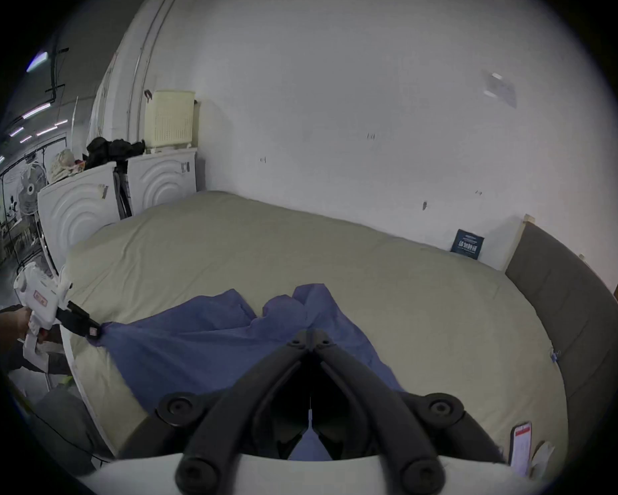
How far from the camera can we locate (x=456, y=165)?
672 mm

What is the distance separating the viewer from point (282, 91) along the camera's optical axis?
0.857m

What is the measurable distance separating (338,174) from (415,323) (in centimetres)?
80.6

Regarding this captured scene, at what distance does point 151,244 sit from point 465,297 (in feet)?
3.663

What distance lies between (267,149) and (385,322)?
1.109 m

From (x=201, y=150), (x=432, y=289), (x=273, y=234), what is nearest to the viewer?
(x=432, y=289)

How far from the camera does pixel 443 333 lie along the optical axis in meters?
0.348

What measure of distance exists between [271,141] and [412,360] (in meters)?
1.211

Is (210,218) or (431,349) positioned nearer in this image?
(431,349)

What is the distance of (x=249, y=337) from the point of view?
1.039ft

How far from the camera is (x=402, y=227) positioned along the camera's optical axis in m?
0.912

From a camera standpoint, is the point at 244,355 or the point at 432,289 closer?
the point at 244,355

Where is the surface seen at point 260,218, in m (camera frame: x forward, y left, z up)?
(0.872, 0.232, 0.136)

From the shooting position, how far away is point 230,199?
44.14 inches

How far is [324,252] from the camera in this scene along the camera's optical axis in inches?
25.61

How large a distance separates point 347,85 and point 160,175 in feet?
4.141

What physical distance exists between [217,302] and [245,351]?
13.6 centimetres

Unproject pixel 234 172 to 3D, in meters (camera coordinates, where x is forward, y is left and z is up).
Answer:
(1.221, 0.532, 0.533)

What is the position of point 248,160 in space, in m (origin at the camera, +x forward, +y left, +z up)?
(1.134, 0.402, 0.577)

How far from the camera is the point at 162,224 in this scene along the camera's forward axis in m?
0.695

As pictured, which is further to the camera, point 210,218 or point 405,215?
point 405,215

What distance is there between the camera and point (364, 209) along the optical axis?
96.2 cm

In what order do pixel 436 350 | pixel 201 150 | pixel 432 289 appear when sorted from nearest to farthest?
pixel 436 350, pixel 432 289, pixel 201 150
